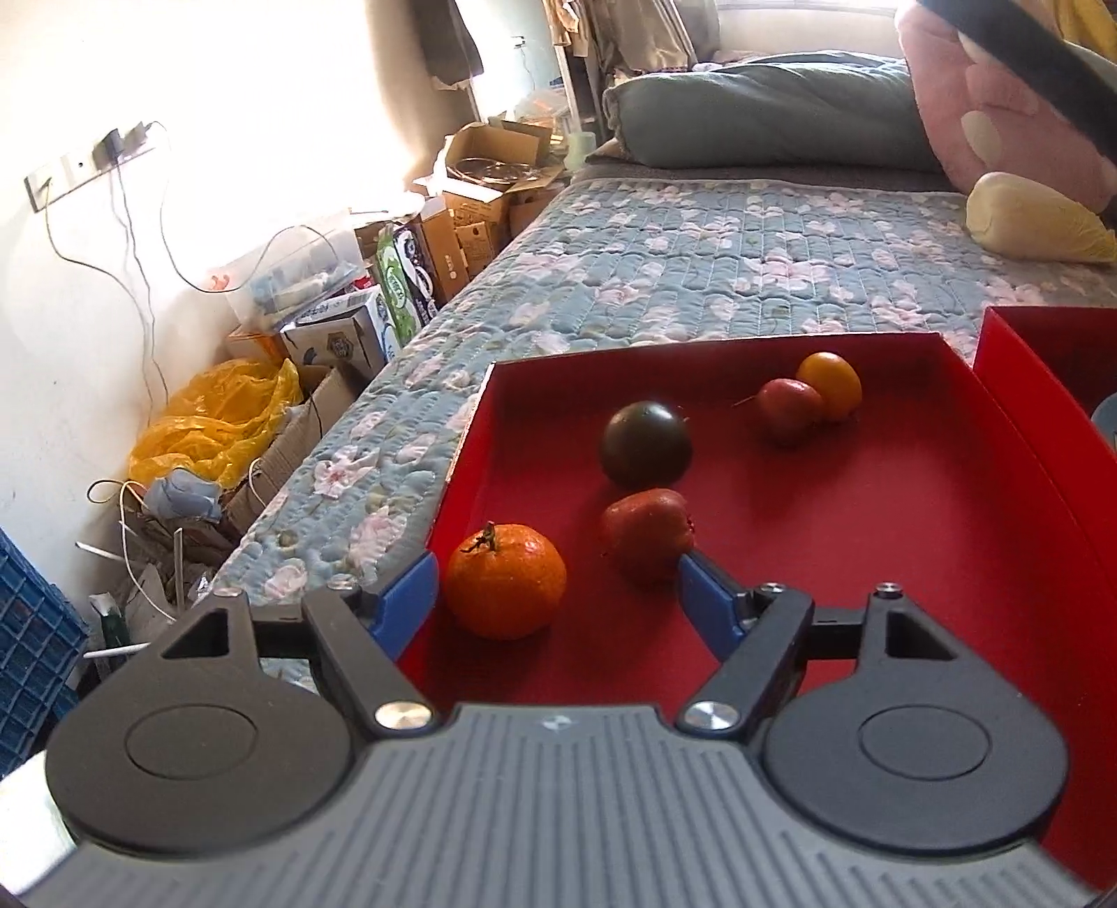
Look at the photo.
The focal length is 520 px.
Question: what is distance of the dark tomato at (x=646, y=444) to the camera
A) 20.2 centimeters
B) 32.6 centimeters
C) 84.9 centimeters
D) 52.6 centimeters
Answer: A)

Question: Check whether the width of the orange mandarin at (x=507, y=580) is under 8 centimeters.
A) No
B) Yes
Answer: B)

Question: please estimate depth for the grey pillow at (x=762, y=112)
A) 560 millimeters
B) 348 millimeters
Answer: A)

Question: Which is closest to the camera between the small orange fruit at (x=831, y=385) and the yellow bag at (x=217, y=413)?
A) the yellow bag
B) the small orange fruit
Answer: B)

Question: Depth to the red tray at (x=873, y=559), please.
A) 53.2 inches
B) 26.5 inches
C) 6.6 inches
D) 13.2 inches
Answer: C)

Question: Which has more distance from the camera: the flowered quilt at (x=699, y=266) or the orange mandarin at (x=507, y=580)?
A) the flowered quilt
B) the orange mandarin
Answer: A)

